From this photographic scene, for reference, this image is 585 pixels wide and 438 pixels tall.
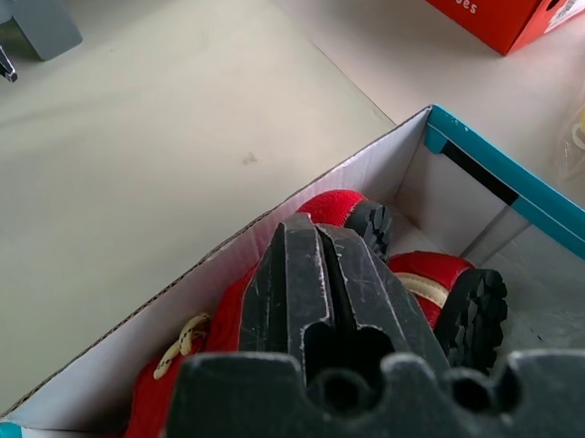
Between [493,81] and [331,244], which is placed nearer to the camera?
[331,244]

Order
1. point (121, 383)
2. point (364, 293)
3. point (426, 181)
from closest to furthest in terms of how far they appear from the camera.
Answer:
point (364, 293)
point (121, 383)
point (426, 181)

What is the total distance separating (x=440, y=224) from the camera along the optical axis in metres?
0.23

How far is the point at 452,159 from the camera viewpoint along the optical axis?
0.20 meters

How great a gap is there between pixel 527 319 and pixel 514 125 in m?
0.16

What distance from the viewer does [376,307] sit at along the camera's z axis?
2.56 inches

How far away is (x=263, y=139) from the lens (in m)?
0.30

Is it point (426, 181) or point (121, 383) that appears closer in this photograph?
point (121, 383)

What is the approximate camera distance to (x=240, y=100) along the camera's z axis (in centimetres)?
31.5

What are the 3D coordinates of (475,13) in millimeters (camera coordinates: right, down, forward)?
(159, -179, 338)

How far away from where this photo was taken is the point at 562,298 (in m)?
0.20

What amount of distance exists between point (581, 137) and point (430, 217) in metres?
0.15

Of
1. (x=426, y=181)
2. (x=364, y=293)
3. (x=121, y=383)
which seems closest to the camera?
(x=364, y=293)

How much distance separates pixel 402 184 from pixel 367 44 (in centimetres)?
17.8

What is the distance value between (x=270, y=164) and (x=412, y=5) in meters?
0.23

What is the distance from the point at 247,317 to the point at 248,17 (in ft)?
1.21

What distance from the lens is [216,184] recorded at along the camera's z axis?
274mm

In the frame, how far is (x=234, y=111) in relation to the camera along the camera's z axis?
1.014 feet

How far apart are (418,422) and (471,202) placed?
177mm

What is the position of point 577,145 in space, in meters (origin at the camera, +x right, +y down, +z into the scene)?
(0.209, -0.054, 0.287)

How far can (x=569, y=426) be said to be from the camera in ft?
0.16

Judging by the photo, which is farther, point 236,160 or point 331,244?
point 236,160

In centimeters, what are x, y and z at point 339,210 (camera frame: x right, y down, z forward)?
(1.8, -0.3, 15.4)
